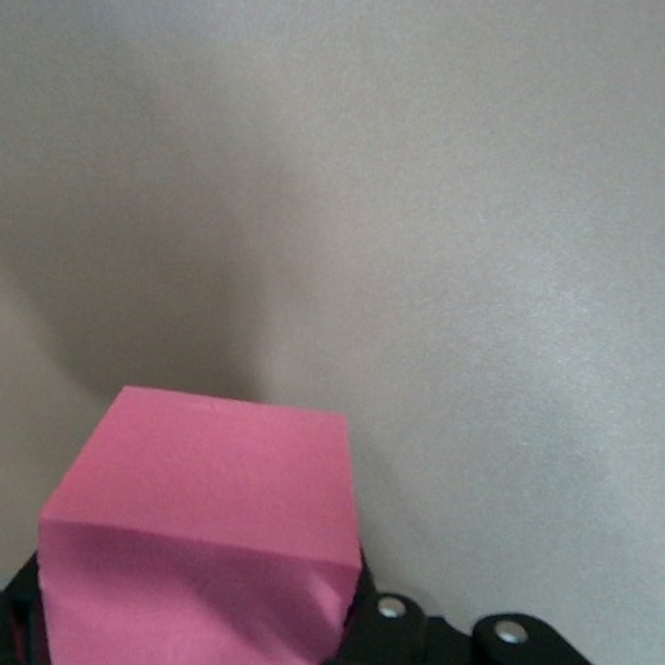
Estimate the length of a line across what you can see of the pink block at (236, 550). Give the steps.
Actual size ≈ 6.0 cm
Endpoints: (38, 550), (359, 550)
Size in pixels = 359 - 38 = 321 px
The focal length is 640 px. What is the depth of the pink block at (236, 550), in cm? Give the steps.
Depth = focal length × actual size / size in pixels = 640 × 6.0 / 321 = 12.0 cm
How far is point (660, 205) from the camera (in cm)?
19.7
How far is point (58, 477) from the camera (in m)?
0.26
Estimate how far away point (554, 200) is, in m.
0.20
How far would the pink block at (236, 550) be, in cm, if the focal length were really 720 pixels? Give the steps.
Depth = focal length × actual size / size in pixels = 720 × 6.0 / 321 = 13.5 cm
